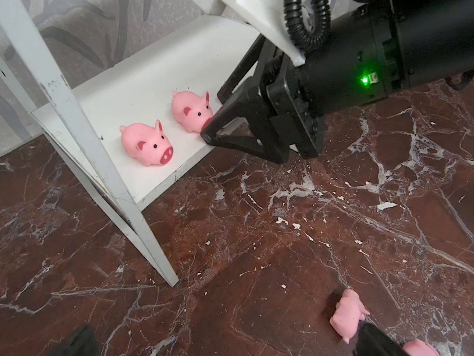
How wide does the pink pig at (147, 145) measure in cm?
I'd say 3.9 centimetres.

Q: distance between the pink pig at (147, 145) and the pink-hooded figurine at (424, 354) in cm?
I get 32.1 centimetres.

Estimate how far from the lens the pink pig at (147, 145) is. (in cm)
It's roughly 22.7 centimetres from the lens.

